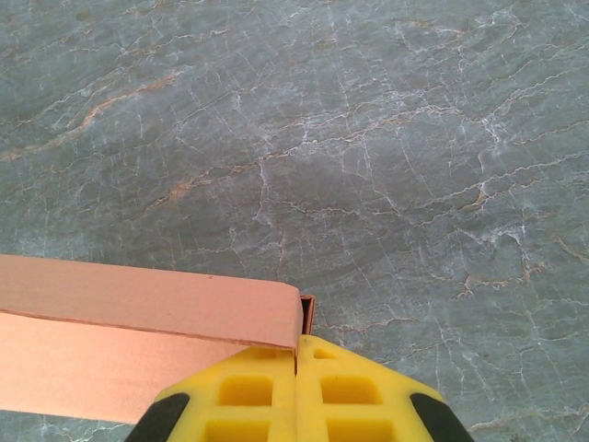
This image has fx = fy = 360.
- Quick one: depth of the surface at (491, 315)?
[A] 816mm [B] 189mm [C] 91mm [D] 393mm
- [B] 189mm
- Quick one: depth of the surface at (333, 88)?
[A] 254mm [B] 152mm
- [A] 254mm
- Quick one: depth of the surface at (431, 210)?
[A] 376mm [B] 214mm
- [B] 214mm
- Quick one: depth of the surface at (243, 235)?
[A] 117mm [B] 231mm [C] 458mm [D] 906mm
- [B] 231mm
